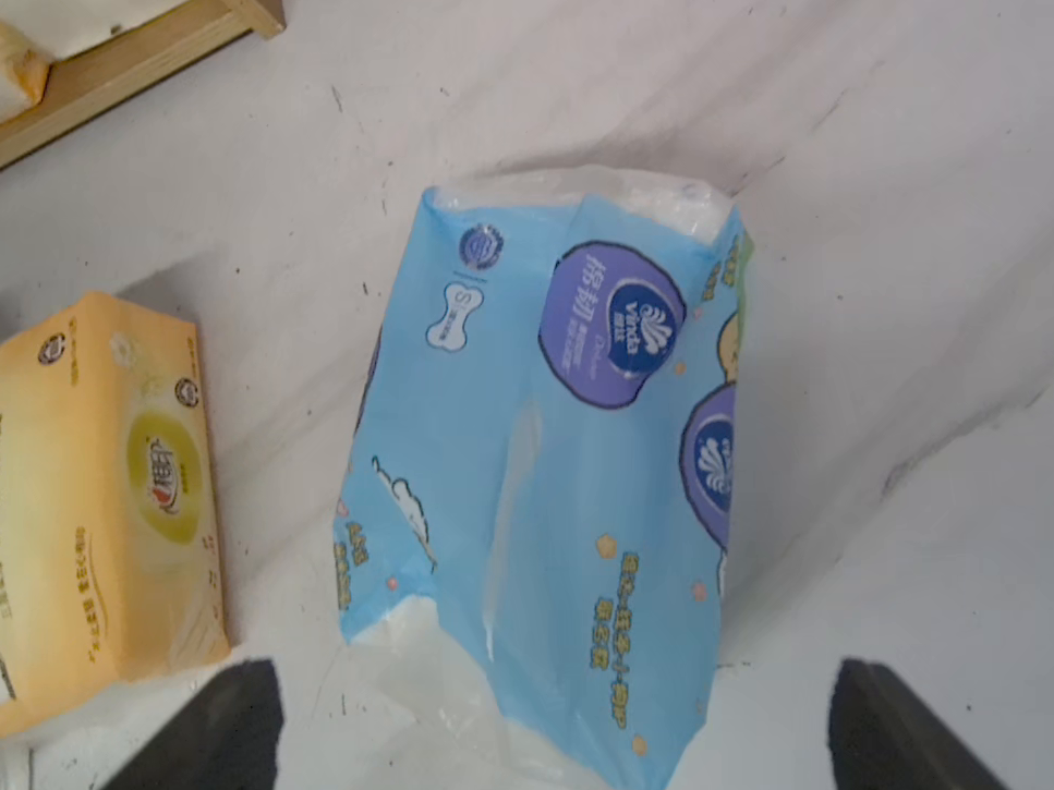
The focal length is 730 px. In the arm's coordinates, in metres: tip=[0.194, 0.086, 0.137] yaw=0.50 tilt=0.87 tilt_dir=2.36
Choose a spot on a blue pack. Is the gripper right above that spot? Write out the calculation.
Blue pack: at (555, 451)
Where the gripper would land: (675, 653)
Gap right in the image ≈ -0.025 m
Gap up in the image ≈ 0.041 m
Image right, in the arm's axes = (cos(yaw), sin(yaw)) = (cos(0.50), sin(0.50)) = (0.878, 0.479)
Image up, in the arm's axes = (-sin(yaw), cos(yaw)) = (-0.479, 0.878)
Move = gap right × image right + gap up × image up = -0.025 × (0.878, 0.479) + 0.041 × (-0.479, 0.878) = (-0.042, 0.024) m
New position = tip + move = (0.194, 0.086) + (-0.042, 0.024) = (0.152, 0.110) m
Length of the move = √((-0.042)² + 0.024²) = 0.048 m
Lined up (within 0.02 m)? 0.048 ≥ 0.02, so no
